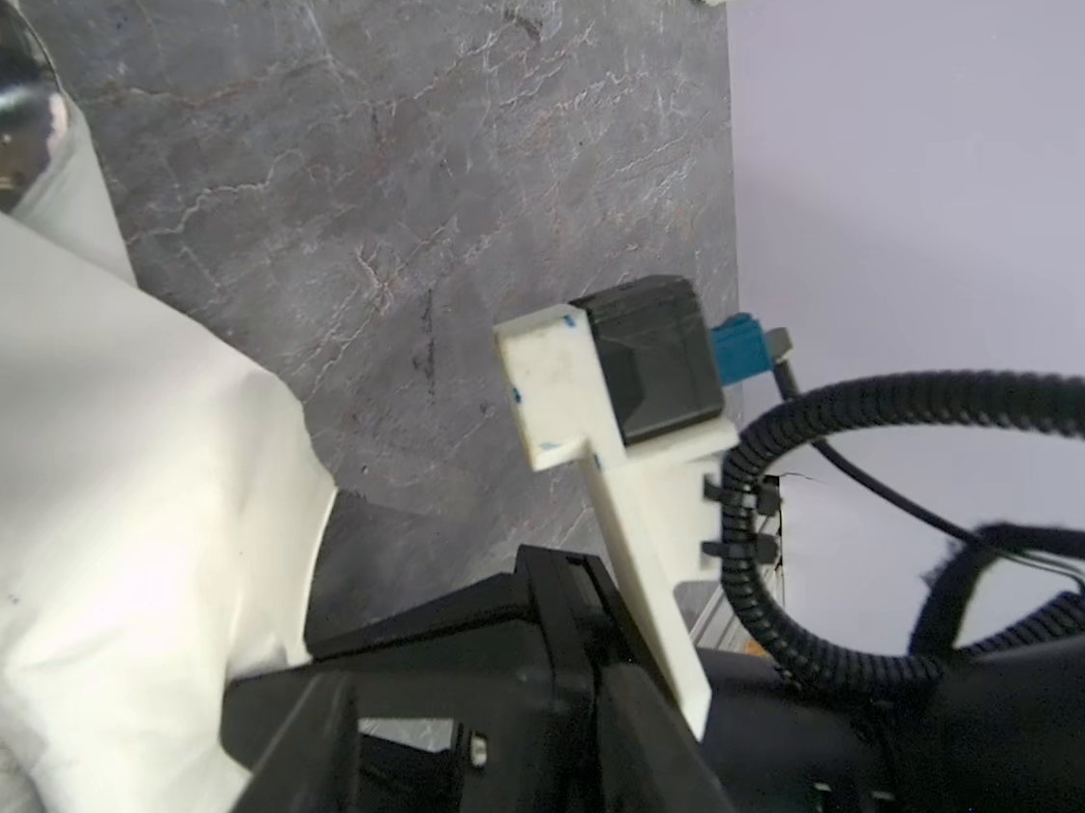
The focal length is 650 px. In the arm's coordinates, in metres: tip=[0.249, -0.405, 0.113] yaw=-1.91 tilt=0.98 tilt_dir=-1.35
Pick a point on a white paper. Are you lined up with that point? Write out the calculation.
White paper: pixel (98, 485)
Where the gripper would land if lowered vertically: (167, 587)
Offset right in the image ≈ -0.013 m
Offset up in the image ≈ 0.023 m
Image right, in the arm's axes = (cos(yaw), sin(yaw)) = (cos(-1.91), sin(-1.91)) = (-0.333, -0.943)
Image up, in the arm's axes = (-sin(yaw), cos(yaw)) = (0.943, -0.333)
Move = offset right × image right + offset up × image up = -0.013 × (-0.333, -0.943) + 0.023 × (0.943, -0.333) = (0.026, 0.005) m
Goal = tip + move = (0.249, -0.405) + (0.026, 0.005) = (0.275, -0.400) m
Distance to move = √(0.026² + 0.005²) = 0.026 m
Lined up (within 0.02 m)? 0.026 ≥ 0.02, so no
